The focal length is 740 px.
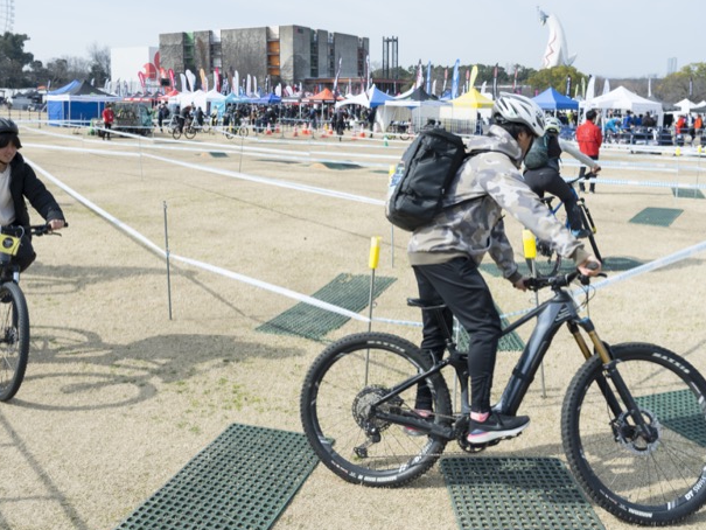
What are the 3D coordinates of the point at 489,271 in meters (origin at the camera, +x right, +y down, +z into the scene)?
(1.69, 0.08, 9.25)

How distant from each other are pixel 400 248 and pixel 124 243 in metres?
3.94

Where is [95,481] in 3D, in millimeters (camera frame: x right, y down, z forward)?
(-1437, 1206, 4089)

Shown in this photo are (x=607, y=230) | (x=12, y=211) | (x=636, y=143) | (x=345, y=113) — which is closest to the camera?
(x=12, y=211)

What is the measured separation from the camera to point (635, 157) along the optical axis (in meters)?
30.8

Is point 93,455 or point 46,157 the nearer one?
point 93,455

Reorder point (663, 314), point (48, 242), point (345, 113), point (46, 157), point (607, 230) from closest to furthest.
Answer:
point (663, 314)
point (48, 242)
point (607, 230)
point (46, 157)
point (345, 113)

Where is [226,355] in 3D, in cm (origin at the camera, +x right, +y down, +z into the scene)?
(-105, 75, 616)

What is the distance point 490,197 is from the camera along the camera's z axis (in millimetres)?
3806

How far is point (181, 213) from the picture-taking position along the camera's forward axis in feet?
43.6

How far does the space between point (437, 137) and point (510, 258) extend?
2.64ft

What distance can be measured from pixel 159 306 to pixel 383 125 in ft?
149

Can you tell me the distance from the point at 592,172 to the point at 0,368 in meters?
7.83

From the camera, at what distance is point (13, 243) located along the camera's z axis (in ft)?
17.4

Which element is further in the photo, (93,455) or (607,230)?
(607,230)

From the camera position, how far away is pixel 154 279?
8.51m

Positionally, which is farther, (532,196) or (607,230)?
(607,230)

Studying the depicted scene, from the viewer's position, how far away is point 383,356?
410 cm

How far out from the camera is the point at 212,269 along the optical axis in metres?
6.96

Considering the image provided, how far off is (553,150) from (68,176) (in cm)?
1394

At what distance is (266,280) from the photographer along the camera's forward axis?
8.50 metres

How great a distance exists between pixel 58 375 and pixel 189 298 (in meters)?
2.28

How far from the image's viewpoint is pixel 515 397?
3.95m
